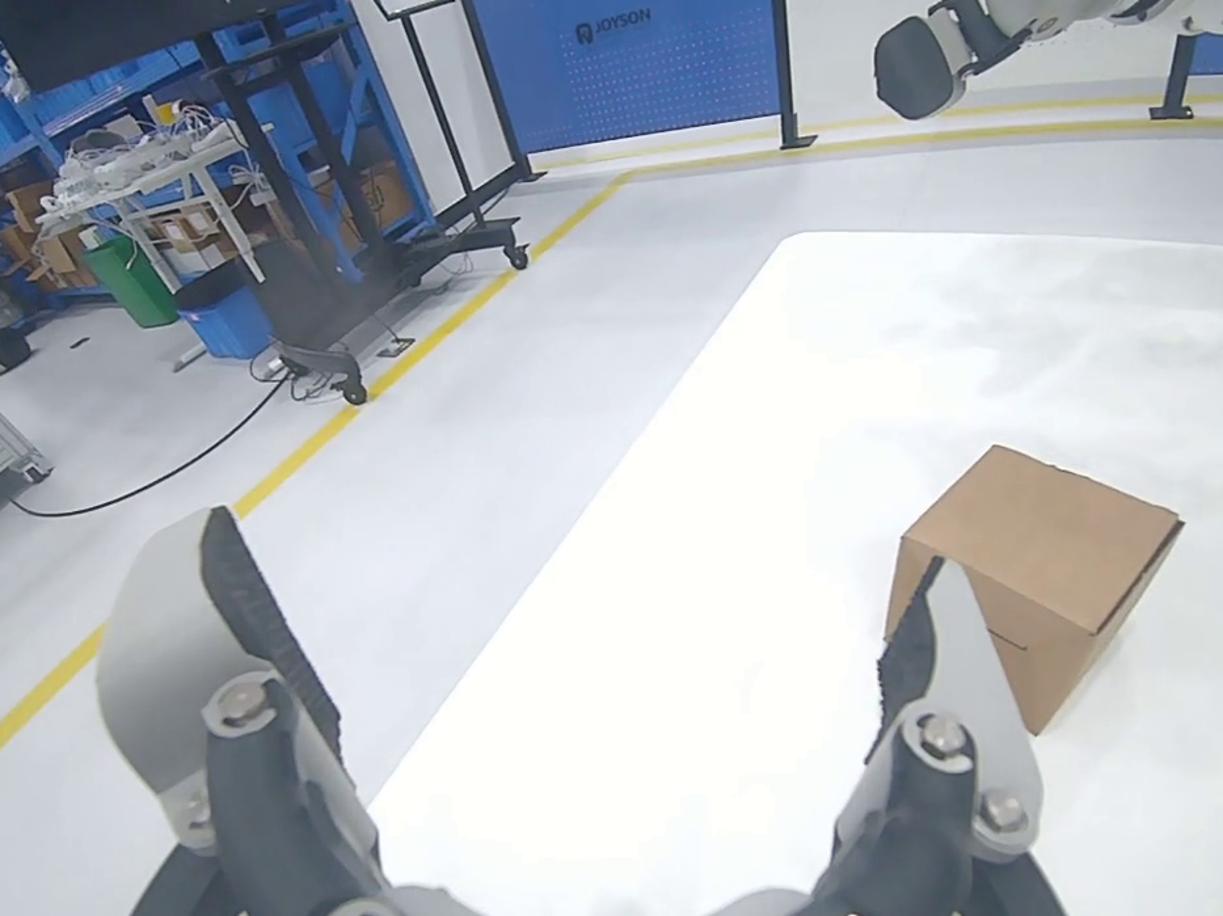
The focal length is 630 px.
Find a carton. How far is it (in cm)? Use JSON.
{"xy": [1061, 552], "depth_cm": 25.3}
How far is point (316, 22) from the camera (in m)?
2.23
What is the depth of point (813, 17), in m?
2.46
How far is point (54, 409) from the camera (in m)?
2.92
